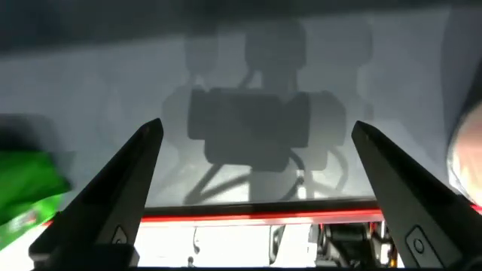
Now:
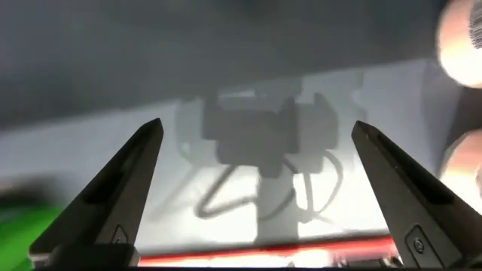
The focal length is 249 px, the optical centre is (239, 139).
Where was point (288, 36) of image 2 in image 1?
out of view
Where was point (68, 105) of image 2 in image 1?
[34, 35]
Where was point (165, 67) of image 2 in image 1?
out of view
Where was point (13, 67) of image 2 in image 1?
out of view
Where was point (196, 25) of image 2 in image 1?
out of view
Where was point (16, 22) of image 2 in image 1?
out of view
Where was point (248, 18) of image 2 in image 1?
out of view
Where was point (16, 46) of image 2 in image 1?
out of view
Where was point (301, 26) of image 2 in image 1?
out of view
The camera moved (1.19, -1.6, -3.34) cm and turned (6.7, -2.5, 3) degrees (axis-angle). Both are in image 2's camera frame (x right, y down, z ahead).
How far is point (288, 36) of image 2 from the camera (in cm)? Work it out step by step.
Same point in image 1: out of view, so can't triangulate
Depth ≈ 21.6 cm
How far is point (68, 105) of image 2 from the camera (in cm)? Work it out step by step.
Same point in image 1: (34, 35)
Lens distortion: small
With the camera's turn undone = (34, 35) rotated by (-6.7, 2.5, -3) degrees = (55, 80)
Parallax in y = 80 - 105 = -25 px
Pixels from centre = 80 - 139 = -59 px
Depth = (focal length × move down - pixels from centre × move ahead) / parallax = (249 × (-1.6) - (-59) × (-3.34)) / (-25) = (-398.4 - 197.06) / (-25) = -595.46 / (-25) = 23.8 cm
